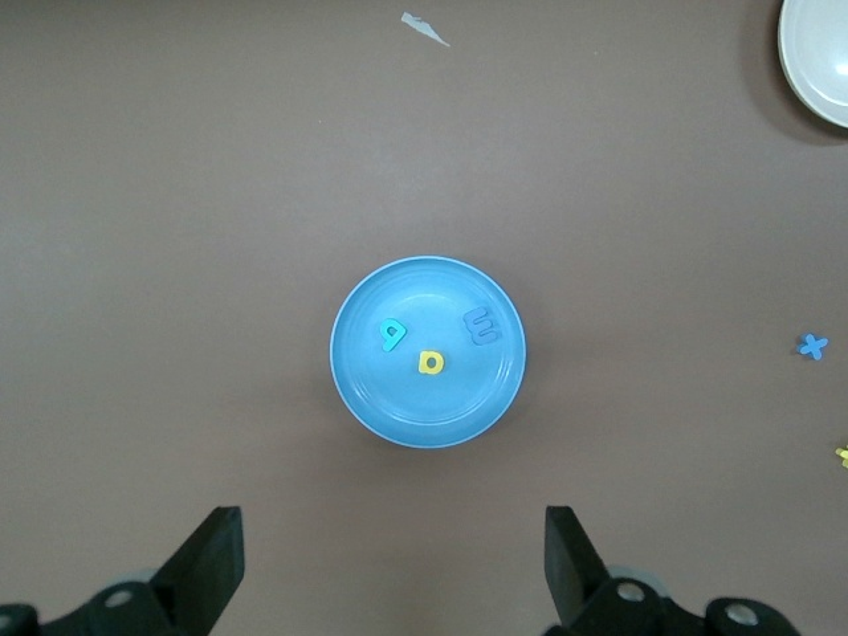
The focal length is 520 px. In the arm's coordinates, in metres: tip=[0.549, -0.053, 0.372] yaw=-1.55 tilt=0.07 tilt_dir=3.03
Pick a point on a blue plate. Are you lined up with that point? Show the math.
Blue plate: pixel (428, 347)
Going straight down, the gripper lands at: (421, 327)
Offset right in the image ≈ 0.007 m
Offset up in the image ≈ -0.021 m
Image right, in the arm's axes = (cos(yaw), sin(yaw)) = (cos(-1.55), sin(-1.55)) = (0.021, -1.000)
Image up, in the arm's axes = (-sin(yaw), cos(yaw)) = (1.000, 0.021)
Move = offset right × image right + offset up × image up = 0.007 × (0.021, -1.000) + (-0.021) × (1.000, 0.021) = (-0.021, -0.007) m
New position = tip + move = (0.549, -0.053) + (-0.021, -0.007) = (0.528, -0.060) m
Length of the move = √((-0.021)² + (-0.007)²) = 0.022 m
Lined up (within 0.02 m)? 0.022 ≥ 0.02, so no
